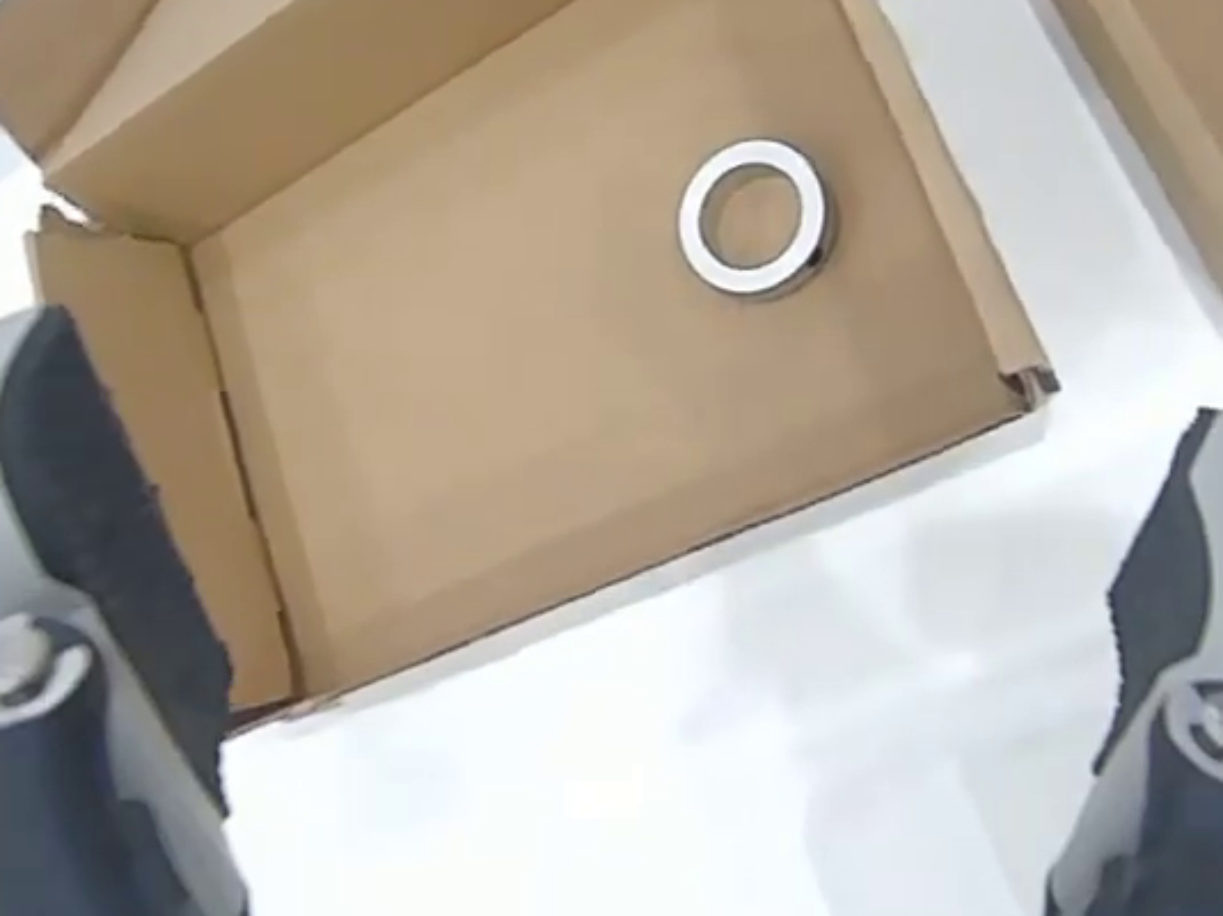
**How much jaw opening does the metal flanged bushing at (745, 156) require?
a) 105mm
b) 52mm
c) 214mm**
b

**For this image, determine the depth of the metal flanged bushing at (745, 156).
a) 1283mm
b) 355mm
c) 675mm
d) 2439mm**
b

